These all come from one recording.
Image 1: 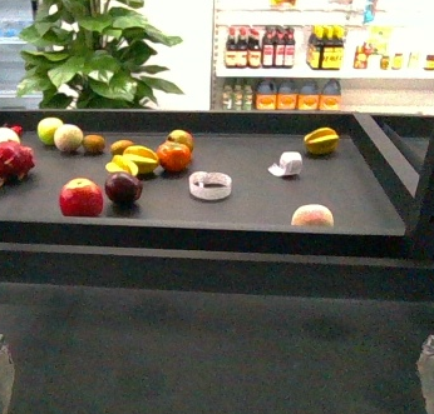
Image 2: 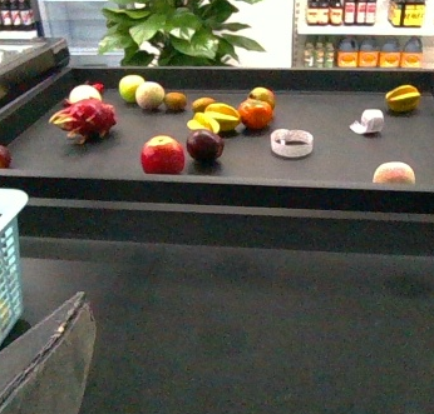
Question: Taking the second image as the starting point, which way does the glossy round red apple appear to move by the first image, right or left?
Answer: Left.

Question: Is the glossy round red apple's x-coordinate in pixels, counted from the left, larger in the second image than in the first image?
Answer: Yes.

